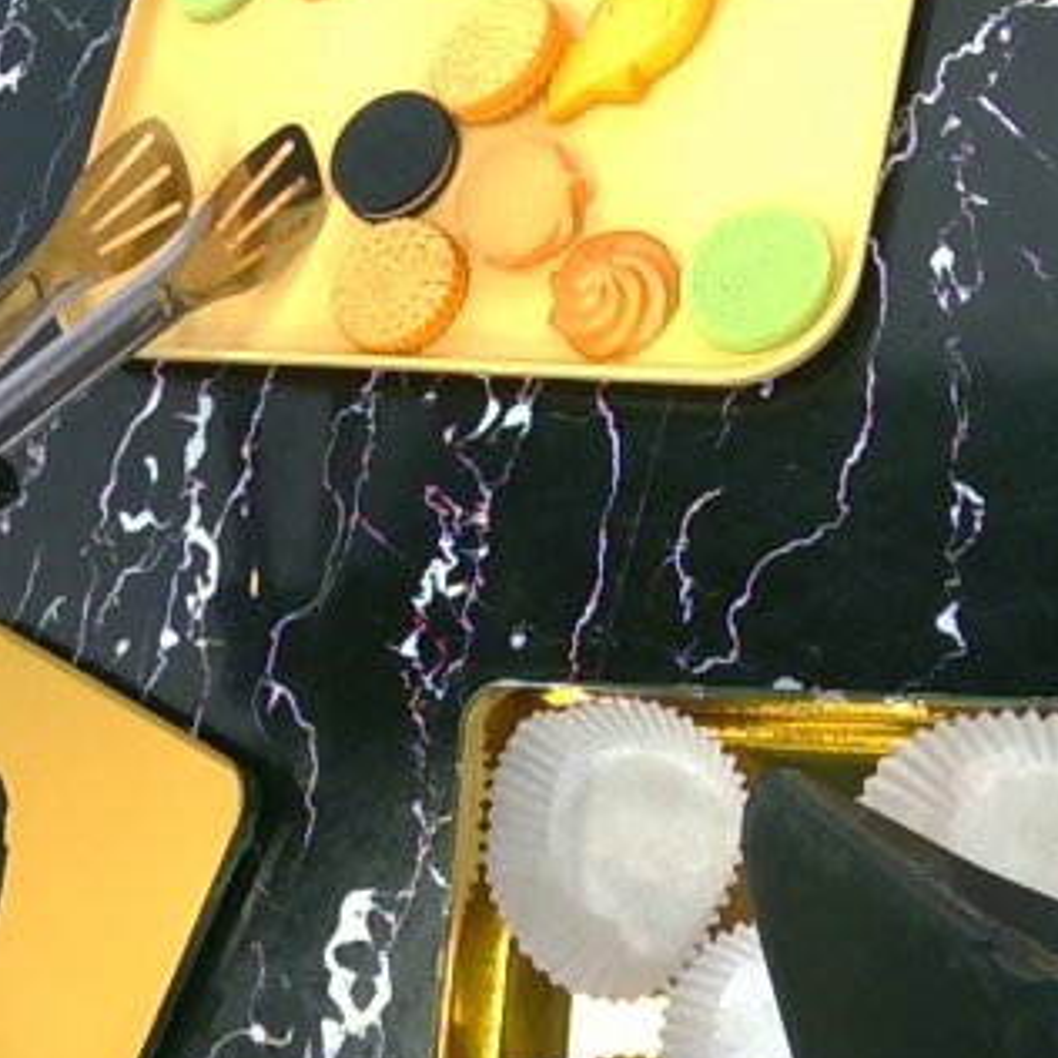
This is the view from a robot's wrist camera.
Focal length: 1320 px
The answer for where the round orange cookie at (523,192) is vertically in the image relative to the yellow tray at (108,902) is up.
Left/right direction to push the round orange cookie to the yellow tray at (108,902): left.
